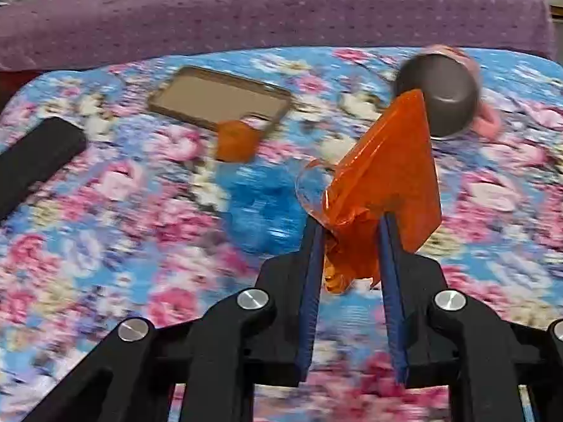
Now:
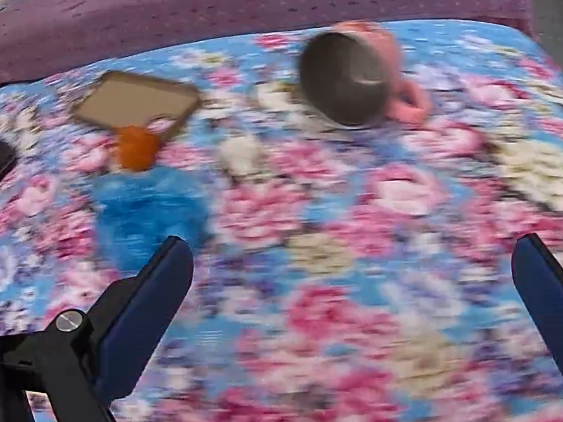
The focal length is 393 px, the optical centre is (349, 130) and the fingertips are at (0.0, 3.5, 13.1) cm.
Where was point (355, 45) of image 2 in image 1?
[450, 67]
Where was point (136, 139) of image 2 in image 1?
[242, 134]
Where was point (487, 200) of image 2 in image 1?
[556, 201]
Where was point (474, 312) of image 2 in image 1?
[559, 284]
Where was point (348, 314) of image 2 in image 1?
[468, 286]
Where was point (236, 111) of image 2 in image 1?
[329, 115]
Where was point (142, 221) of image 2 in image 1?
[287, 205]
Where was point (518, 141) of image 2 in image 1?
out of view
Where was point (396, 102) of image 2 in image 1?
[478, 118]
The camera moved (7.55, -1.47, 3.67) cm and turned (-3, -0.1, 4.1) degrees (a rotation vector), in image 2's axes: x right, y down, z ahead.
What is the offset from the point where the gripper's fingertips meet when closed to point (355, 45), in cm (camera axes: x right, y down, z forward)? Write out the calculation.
Match in image 1: (450, 67)
Lens distortion: small
Corrected for the turn = (450, 67) rotated by (3, 0.1, -4.1) degrees = (446, 38)
Parallax in x = 446 - 355 = 91 px
Pixels from centre = 446 - 349 = 97 px
Depth = (focal length * move right - pixels from centre * move ahead) / parallax = (393 * 7.55 - 97 * 3.67) / 91 = (2967.15 - 355.99) / 91 = 2611.16 / 91 = 28.7 cm
Right of the camera = (x - centre x) * depth / focal length = (355 - 349) * 28.7 / 393 = 0.4 cm
Down from the camera = (y - centre y) * depth / focal length = (45 - 130) * 28.7 / 393 = -6.2 cm
Offset = (right, down, depth) - fingertips = (0.4, -6.2, 28.7) - (0.0, 3.5, 13.1) = (0.4, -9.7, 15.6) cm
Would closing now pinch that exact spot? no
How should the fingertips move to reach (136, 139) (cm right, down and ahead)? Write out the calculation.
Match in image 1: (242, 134)
Lens distortion: too large to triangulate
Estimated depth ≈ 26.6 cm
Right of the camera ≈ -16.1 cm
Down from the camera ≈ 0.7 cm
Offset = (right, down, depth) - fingertips = (-16.1, 0.7, 26.6) - (0.0, 3.5, 13.1) = (-16.1, -2.8, 13.5) cm
Would closing now pinch that exact spot? no
